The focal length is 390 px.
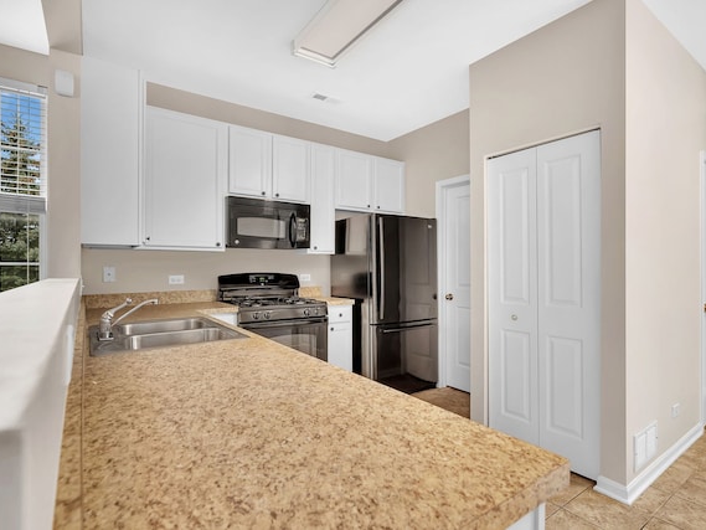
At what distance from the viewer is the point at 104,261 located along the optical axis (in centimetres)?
310

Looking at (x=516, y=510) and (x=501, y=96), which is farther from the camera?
(x=501, y=96)

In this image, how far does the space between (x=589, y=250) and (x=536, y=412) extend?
1.04 m

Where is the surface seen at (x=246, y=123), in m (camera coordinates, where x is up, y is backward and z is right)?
(1.32, -3.68, -0.99)

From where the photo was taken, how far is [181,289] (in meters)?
3.38

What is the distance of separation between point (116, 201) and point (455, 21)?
8.00ft

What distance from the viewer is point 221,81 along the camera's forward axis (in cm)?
316

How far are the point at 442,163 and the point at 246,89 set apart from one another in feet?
6.35

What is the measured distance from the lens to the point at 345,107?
363 cm

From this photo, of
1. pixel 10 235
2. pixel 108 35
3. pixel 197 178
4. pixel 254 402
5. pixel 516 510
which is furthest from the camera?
pixel 197 178

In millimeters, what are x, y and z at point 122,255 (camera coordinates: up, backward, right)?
(79, -3156, -1808)

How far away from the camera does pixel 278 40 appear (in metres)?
2.56

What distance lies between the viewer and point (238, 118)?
3.64 m

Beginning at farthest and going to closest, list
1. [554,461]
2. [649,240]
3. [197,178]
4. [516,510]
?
1. [197,178]
2. [649,240]
3. [554,461]
4. [516,510]

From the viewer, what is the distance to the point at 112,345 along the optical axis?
1802 mm

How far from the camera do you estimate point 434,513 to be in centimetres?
54

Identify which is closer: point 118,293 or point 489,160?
point 489,160

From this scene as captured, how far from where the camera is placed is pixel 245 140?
335cm

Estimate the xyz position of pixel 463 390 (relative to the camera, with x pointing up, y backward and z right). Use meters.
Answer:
(-1.20, -3.71, 1.07)

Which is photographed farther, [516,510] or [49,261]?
[49,261]

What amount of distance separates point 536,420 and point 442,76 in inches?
99.3

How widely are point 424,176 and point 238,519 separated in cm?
390

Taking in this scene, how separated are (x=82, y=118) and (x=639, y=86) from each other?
3.27 metres
